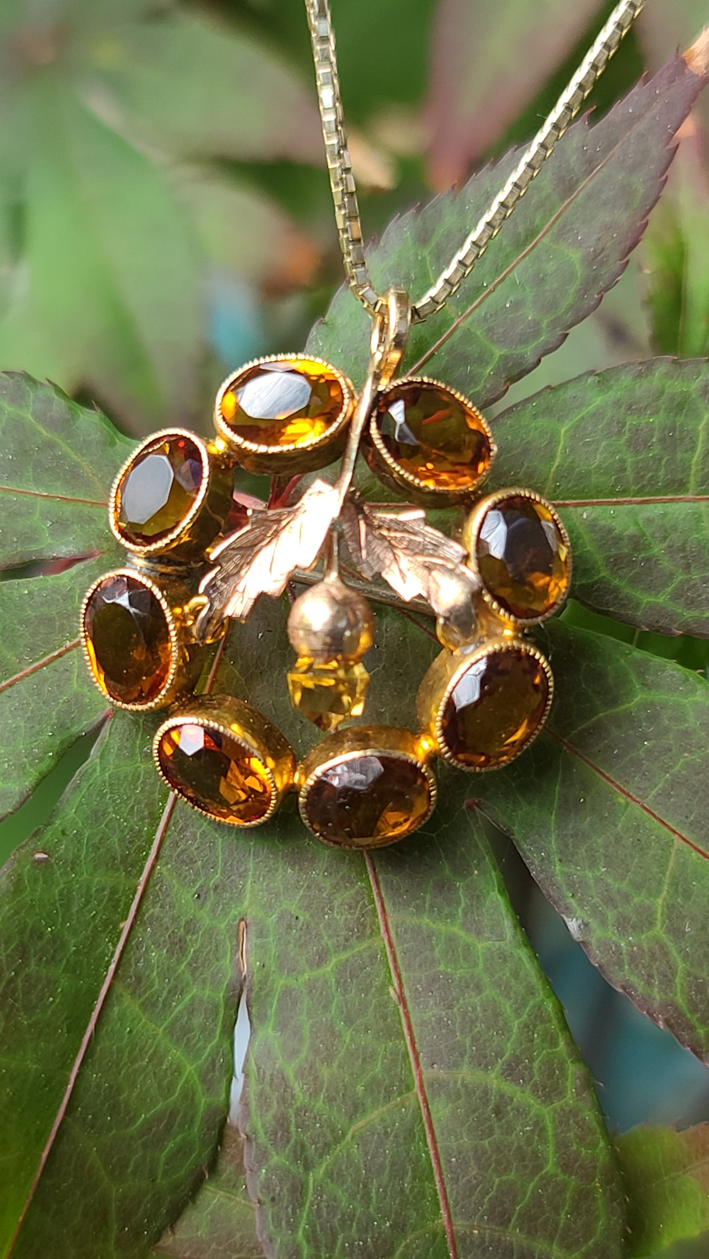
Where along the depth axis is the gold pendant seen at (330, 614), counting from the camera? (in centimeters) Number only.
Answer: 6
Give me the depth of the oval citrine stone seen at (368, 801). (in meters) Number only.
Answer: 0.06
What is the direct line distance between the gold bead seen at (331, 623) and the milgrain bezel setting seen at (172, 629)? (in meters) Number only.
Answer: 0.01
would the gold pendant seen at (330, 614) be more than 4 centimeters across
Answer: no
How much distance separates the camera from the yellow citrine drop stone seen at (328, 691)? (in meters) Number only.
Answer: 0.06
